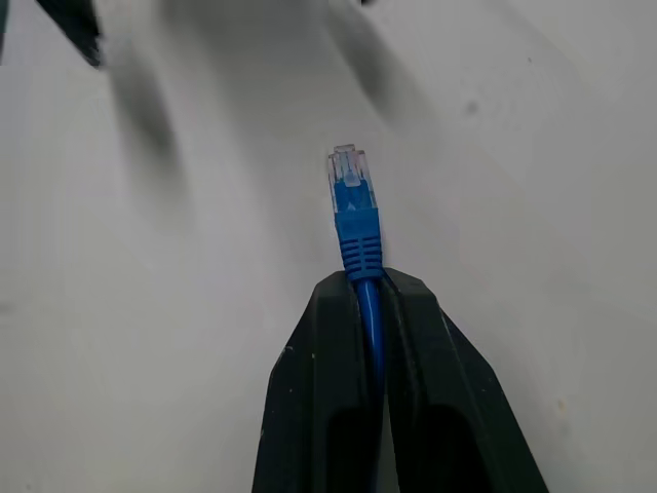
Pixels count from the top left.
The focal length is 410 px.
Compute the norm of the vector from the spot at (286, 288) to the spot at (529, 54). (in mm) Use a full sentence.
A string stretched from the spot at (286, 288) to the spot at (529, 54) would measure 137 mm.
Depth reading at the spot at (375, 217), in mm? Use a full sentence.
The spot at (375, 217) lies at roughly 99 mm from the camera.
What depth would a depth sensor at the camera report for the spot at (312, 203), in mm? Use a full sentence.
The spot at (312, 203) lies at roughly 125 mm from the camera.
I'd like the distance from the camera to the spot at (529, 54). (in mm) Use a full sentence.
The distance between the lens and the spot at (529, 54) is 161 mm.
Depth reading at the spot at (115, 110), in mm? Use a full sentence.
In this image, the depth of the spot at (115, 110) is roughly 147 mm.
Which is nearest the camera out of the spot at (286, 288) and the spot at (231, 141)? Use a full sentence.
Checking the spot at (286, 288) against the spot at (231, 141), the one with less depth is the spot at (286, 288).
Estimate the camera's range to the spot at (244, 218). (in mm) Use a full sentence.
The spot at (244, 218) appears at a camera distance of 123 mm.
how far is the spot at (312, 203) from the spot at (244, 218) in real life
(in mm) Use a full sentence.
The Euclidean distance from the spot at (244, 218) to the spot at (312, 203) measures 21 mm.
